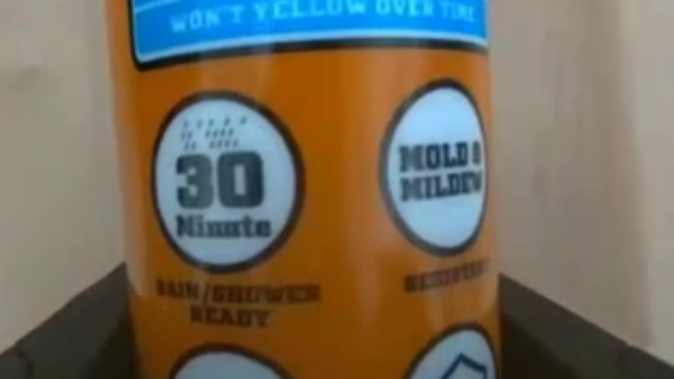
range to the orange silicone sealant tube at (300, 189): 0.068m
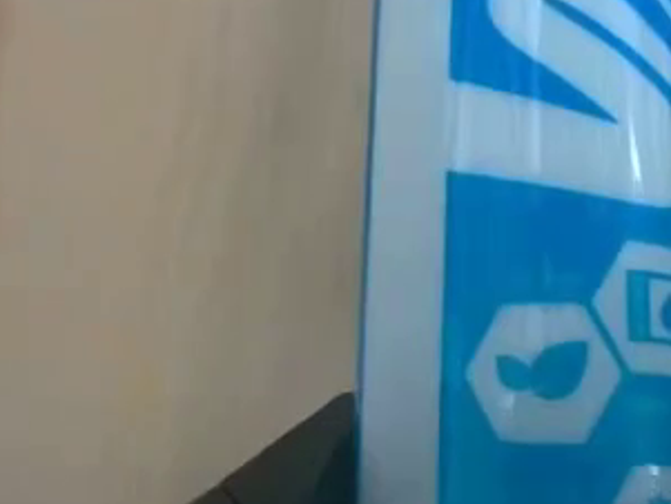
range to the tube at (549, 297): 0.075m
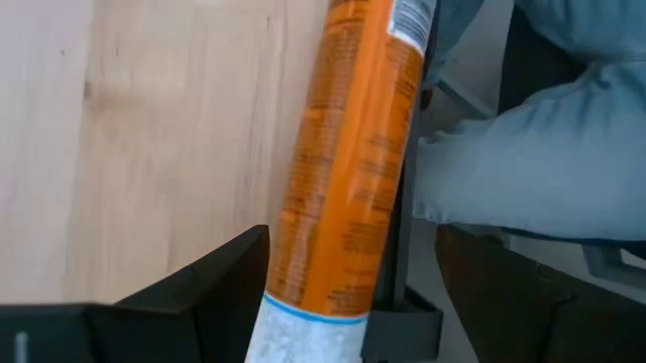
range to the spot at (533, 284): 0.065m
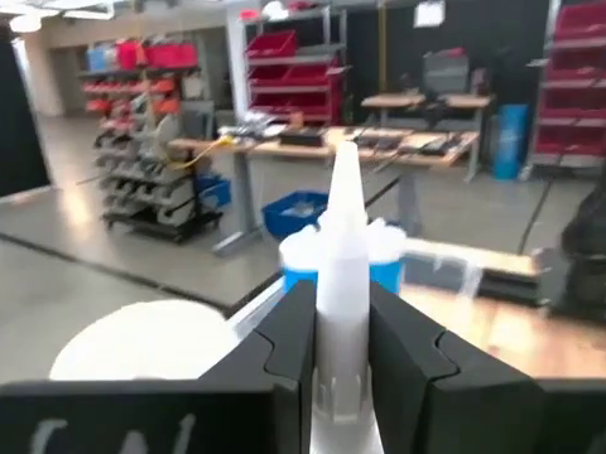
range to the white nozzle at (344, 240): 0.081m
